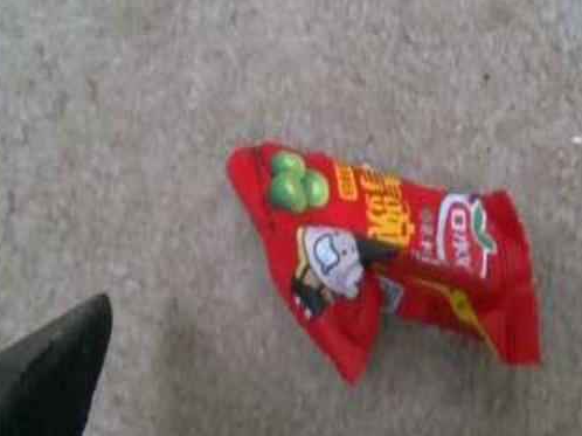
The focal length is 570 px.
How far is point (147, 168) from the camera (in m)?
0.152
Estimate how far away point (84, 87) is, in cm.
15.3
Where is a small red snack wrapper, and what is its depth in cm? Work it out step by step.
Location: (362, 243)
Endpoints: (269, 266), (527, 239)
Size in the image = sqrt((527 - 269)^2 + (266 - 239)^2) = 259 px
Real size: about 6.5 cm
Distance from the camera = focal length * real size / size in the image = 570 * 6.5 / 259 = 14.3 cm
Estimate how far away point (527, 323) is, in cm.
13.6
